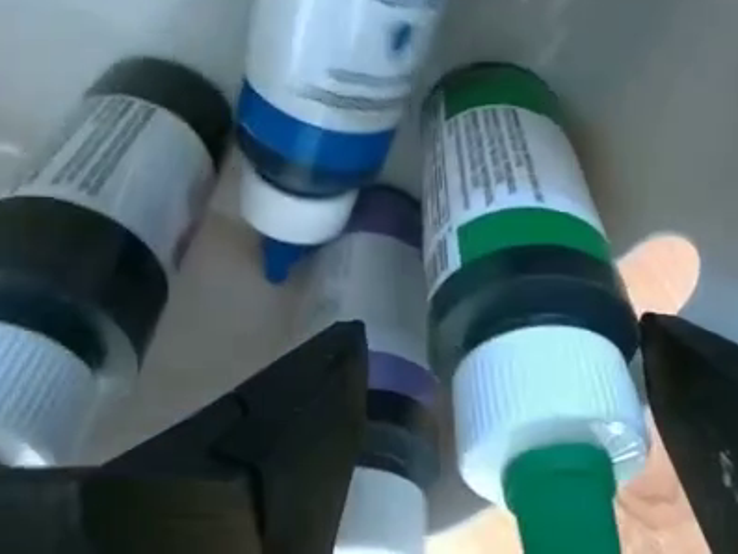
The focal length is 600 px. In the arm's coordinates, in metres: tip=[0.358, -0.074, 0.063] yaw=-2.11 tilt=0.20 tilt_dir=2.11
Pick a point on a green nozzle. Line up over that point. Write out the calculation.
Green nozzle: pixel (558, 482)
Where the gripper would land: (501, 330)
Offset right in the picture ≈ 0.007 m
Offset up in the picture ≈ 0.010 m (measured parallel to the ground, though from here the point appears below the landing spot)
Picture right, in the arm's axes = (cos(yaw), sin(yaw)) = (cos(-2.11), sin(-2.11)) = (-0.513, -0.858)
Picture up, in the arm's axes = (-sin(yaw), cos(yaw)) = (0.858, -0.513)
Move = offset right · picture right + offset up · picture up = 0.007 · (-0.513, -0.858) + 0.010 · (0.858, -0.513) = (0.005, -0.011) m
New position = tip + move = (0.358, -0.074) + (0.005, -0.011) = (0.363, -0.085) m
Length of the move = √(0.005² + (-0.011)²) = 0.012 m
Lined up to begin with (within 0.02 m)? 0.012 < 0.02, so yes
